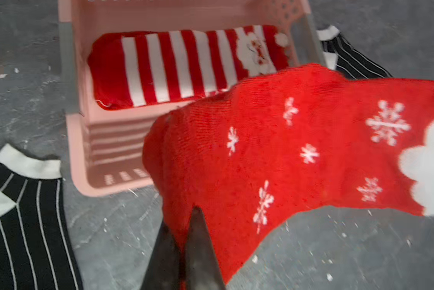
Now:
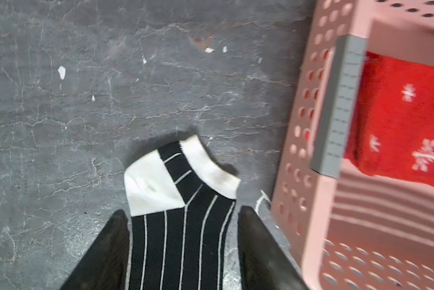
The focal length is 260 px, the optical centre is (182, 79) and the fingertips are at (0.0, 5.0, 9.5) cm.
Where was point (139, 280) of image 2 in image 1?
out of view
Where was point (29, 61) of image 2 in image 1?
out of view
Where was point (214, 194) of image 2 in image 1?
[38, 181]
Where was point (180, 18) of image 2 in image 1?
out of view
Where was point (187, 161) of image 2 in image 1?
[7, 167]
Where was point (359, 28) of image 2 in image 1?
[64, 16]
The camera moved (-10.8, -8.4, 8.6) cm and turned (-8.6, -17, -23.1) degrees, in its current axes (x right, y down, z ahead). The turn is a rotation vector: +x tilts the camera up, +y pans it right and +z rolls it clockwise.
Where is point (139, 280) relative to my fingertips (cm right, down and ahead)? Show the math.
Same point in image 1: out of view, so can't triangulate
Depth ≈ 21.7 cm
Right of the camera ≈ -3.6 cm
Down from the camera ≈ 15.8 cm
From the fingertips = (right, down, depth) - fingertips = (-3.6, 15.8, 21.7) - (0.0, 5.0, 9.5) = (-3.6, 10.8, 12.2) cm
Would the fingertips close on that exact spot? no
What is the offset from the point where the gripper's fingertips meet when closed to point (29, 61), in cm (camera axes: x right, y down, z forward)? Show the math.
Same point in image 1: out of view, so can't triangulate
Depth ≈ 22.6 cm
Right of the camera ≈ -13.3 cm
Down from the camera ≈ -1.4 cm
From the fingertips = (right, down, depth) - fingertips = (-13.3, -1.4, 22.6) - (0.0, 5.0, 9.5) = (-13.3, -6.4, 13.1) cm
Would the fingertips close on that exact spot? no
